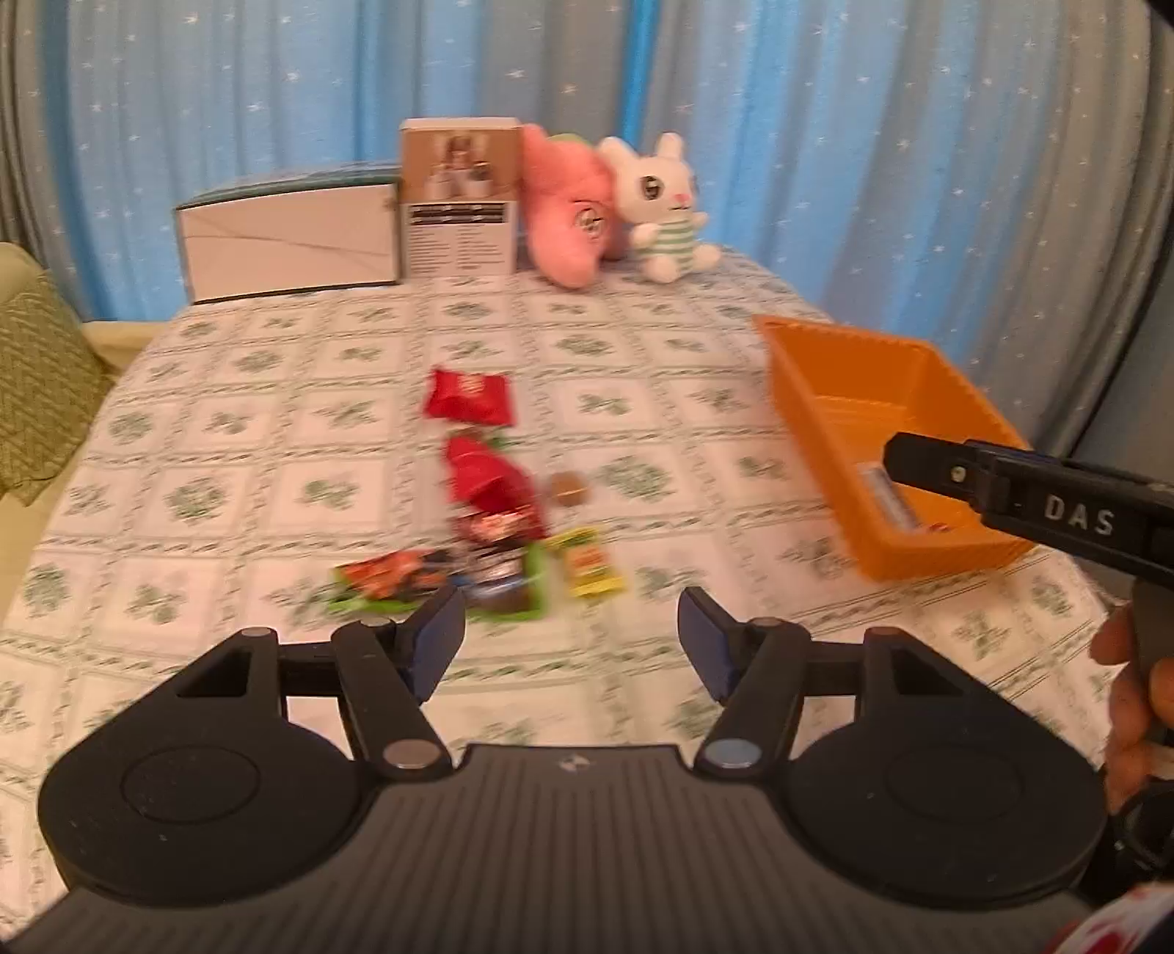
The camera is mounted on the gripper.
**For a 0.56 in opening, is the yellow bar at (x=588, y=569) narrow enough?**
No

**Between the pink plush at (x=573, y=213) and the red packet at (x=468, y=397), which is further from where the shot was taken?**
The pink plush is farther.

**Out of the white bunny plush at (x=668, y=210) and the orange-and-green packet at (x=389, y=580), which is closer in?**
That would be the orange-and-green packet.

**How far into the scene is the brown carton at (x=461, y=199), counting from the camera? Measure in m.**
Its depth is about 0.556 m.

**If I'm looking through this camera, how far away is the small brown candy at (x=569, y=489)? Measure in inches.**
That's 13.4 in.

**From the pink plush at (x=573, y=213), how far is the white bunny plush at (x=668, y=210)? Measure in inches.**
Roughly 4.4 in in a straight line.

